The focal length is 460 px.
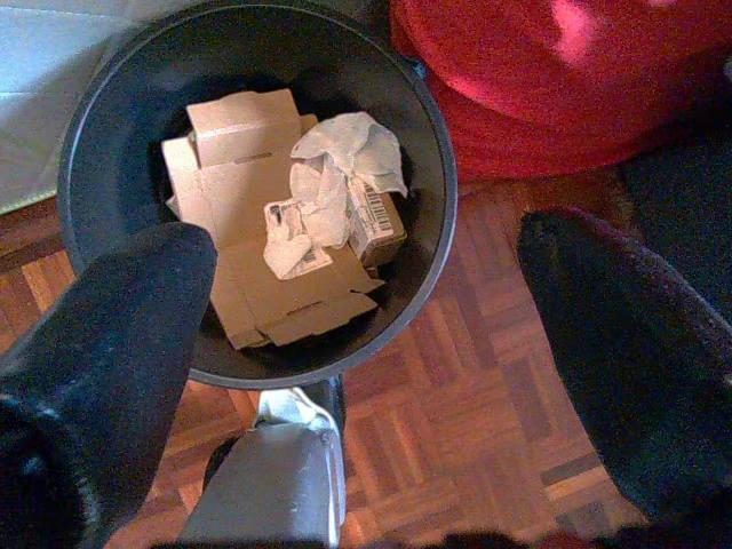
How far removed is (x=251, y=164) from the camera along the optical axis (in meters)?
0.453

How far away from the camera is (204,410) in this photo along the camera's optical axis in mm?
637

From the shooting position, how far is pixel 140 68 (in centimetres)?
36.2

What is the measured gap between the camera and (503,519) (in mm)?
672

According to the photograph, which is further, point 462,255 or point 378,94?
point 462,255

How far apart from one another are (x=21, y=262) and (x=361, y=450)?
0.528 metres

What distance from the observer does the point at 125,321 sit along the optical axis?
0.064 m

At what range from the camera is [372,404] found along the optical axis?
0.661 meters

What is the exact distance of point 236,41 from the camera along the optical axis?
0.388 metres

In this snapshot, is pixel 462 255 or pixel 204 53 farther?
pixel 462 255

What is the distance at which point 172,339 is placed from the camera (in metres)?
0.077

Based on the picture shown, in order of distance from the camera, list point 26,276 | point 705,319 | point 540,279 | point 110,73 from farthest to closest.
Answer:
point 26,276
point 110,73
point 540,279
point 705,319

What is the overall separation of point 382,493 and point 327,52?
58.2 centimetres

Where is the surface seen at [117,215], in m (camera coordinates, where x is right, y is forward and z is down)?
(-0.212, 0.396, -0.044)

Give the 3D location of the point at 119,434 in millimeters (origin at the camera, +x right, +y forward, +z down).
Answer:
(-33, 63, 23)

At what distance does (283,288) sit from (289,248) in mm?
42

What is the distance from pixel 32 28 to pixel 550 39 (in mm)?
339

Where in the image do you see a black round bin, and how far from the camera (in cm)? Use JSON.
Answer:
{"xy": [429, 148], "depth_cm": 37.7}
